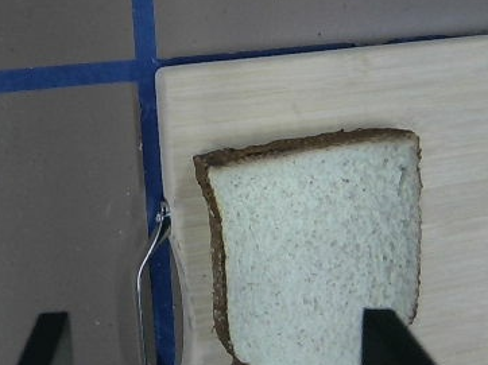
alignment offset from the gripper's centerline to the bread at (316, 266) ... 0.058m to the right, 0.028m down.
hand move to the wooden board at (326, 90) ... 0.063m to the right, 0.055m up, 0.143m forward.
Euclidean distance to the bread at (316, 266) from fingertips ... 0.148m.
